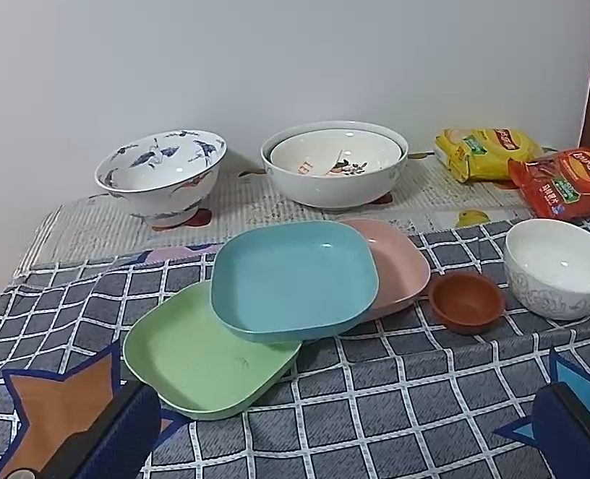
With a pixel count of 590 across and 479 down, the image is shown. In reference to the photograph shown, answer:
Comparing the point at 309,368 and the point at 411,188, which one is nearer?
the point at 309,368

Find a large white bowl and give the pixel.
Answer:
(334,169)

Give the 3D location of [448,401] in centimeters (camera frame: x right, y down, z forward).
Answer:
(12.0, 12.9, 32.3)

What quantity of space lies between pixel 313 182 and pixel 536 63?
0.487 metres

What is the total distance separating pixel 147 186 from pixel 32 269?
207 millimetres

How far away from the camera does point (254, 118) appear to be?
2.158 ft

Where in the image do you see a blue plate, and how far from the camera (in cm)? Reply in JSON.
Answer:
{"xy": [294, 279], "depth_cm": 41.2}

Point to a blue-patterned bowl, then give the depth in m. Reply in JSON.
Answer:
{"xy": [160, 173], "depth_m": 0.638}

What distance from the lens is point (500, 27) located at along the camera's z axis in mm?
618

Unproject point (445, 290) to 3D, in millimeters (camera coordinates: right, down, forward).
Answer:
(141, 48, 402)

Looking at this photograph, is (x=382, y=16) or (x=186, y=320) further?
(x=382, y=16)

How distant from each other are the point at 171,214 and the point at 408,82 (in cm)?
41.1

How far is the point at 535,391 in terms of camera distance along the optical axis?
319 mm

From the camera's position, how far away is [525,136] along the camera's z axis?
63.9 centimetres

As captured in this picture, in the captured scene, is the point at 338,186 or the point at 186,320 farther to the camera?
the point at 338,186

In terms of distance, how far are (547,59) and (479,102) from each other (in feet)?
0.535

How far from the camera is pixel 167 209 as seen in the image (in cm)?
53.3

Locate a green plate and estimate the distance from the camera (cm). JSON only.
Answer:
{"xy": [204, 364], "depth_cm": 37.6}

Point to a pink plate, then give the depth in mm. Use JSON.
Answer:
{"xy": [392, 263], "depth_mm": 465}

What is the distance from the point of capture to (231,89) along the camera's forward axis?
24.80 inches

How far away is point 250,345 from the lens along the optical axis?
38.7 centimetres

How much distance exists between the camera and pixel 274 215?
578mm
